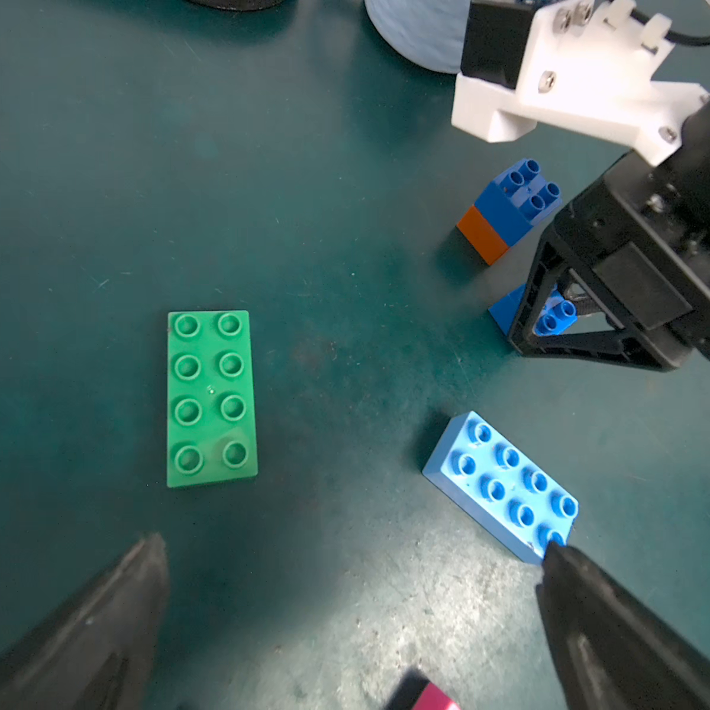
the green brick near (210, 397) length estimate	6 centimeters
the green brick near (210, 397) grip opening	3 centimeters
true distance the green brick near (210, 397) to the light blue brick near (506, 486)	13 centimeters
